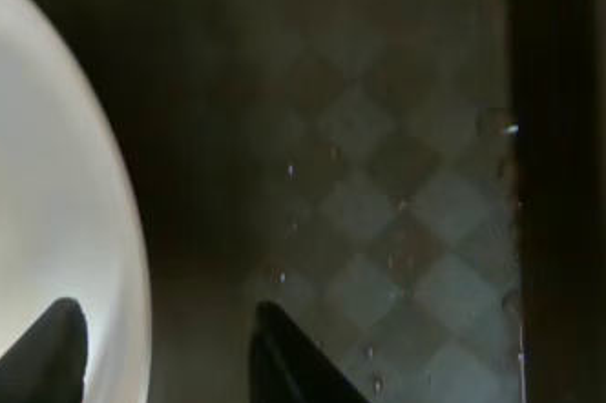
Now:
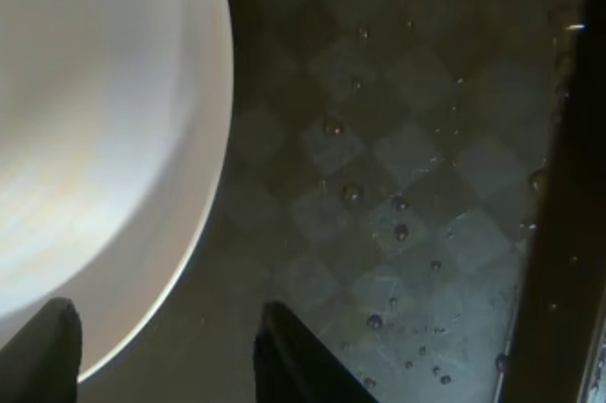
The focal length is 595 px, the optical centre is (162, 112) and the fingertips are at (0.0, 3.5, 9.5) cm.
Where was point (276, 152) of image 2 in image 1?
[222, 309]
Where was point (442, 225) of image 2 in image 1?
[419, 368]
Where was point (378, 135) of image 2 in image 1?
[328, 277]
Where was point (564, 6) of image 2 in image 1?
[493, 109]
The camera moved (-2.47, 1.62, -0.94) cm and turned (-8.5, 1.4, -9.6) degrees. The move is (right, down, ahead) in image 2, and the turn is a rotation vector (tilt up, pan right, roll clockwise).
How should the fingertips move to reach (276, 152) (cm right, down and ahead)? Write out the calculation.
Same point in image 1: (222, 309)
Lens distortion: small
Without the rotation = (222, 309) rotated by (8.5, -1.4, 9.6) degrees = (180, 221)
Shift in x = 180 - 276 = -96 px
Pixels from centre = 180 - 162 = 18 px
Depth = (focal length * move right - pixels from centre * move ahead) / shift = (595 * (-2.47) - 18 * (-0.94)) / (-96) = (-1469.65 - (-16.92)) / (-96) = -1452.73 / (-96) = 15.1 cm
Right of the camera = (x - centre x) * depth / focal length = (276 - 162) * 15.1 / 595 = 2.9 cm
Down from the camera = (y - centre y) * depth / focal length = (152 - 112) * 15.1 / 595 = 1.0 cm
Offset = (right, down, depth) - fingertips = (2.9, 1.0, 15.1) - (0.0, 3.5, 9.5) = (2.9, -2.5, 5.6) cm
Between the fingers? no
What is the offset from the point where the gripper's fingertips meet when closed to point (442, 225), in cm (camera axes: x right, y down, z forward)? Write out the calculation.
Same point in image 1: (419, 368)
Lens distortion: small
Without the rotation = (419, 368) rotated by (8.5, -1.4, 9.6) degrees = (353, 302)
Shift in x = 353 - 442 = -89 px
Pixels from centre = 353 - 162 = 191 px
Depth = (focal length * move right - pixels from centre * move ahead) / shift = (595 * (-2.47) - 191 * (-0.94)) / (-89) = (-1469.65 - (-179.54)) / (-89) = -1290.11 / (-89) = 14.5 cm
Right of the camera = (x - centre x) * depth / focal length = (442 - 162) * 14.5 / 595 = 6.8 cm
Down from the camera = (y - centre y) * depth / focal length = (225 - 112) * 14.5 / 595 = 2.8 cm
Offset = (right, down, depth) - fingertips = (6.8, 2.8, 14.5) - (0.0, 3.5, 9.5) = (6.8, -0.7, 5.0) cm
Between the fingers? no
